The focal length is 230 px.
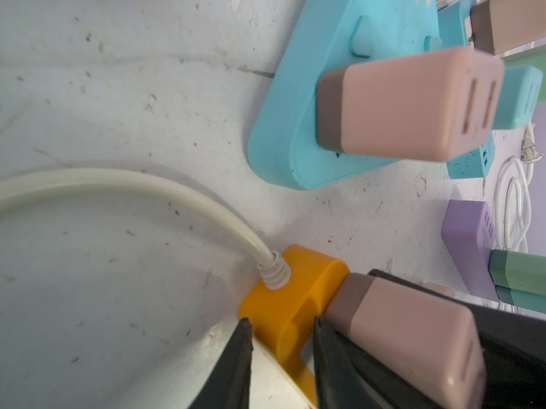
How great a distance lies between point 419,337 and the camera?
0.232 feet

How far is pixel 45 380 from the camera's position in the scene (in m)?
0.07

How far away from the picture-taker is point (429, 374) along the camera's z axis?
65mm

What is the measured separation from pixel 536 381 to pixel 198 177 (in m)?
0.14

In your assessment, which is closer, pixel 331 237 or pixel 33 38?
pixel 33 38

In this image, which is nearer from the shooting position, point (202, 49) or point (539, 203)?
point (202, 49)

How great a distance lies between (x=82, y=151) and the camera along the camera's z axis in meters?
0.08

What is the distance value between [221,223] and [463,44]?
0.24 meters

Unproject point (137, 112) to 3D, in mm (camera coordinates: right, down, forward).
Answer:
(-48, -31, 84)

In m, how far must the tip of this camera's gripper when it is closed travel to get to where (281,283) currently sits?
0.02

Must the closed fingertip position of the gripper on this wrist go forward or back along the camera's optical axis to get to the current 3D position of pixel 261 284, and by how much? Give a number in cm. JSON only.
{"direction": "forward", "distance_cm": 1.8}

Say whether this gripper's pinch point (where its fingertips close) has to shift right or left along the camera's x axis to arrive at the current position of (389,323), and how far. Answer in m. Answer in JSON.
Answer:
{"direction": "right", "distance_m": 0.037}

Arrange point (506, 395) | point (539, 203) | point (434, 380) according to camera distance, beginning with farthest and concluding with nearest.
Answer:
point (539, 203) → point (506, 395) → point (434, 380)

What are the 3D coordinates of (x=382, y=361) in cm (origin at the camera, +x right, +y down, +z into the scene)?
(3.7, 5.0, 7.7)

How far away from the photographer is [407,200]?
0.652 ft

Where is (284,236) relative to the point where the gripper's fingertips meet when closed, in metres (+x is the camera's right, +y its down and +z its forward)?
(0.003, -0.033, 0.029)

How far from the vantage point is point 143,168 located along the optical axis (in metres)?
0.09

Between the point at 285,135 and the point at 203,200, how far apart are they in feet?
0.14

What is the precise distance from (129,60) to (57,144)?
0.114 ft

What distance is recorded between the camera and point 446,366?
0.06m

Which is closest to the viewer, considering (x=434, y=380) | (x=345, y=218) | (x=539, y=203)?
(x=434, y=380)

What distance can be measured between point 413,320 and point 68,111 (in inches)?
5.03

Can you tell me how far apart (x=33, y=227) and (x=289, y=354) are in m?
0.09

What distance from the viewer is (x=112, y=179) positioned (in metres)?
0.08

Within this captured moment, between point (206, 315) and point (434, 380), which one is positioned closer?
point (434, 380)

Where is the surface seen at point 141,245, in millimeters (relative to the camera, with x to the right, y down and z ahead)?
(-48, 14, 87)

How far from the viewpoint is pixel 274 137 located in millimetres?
89
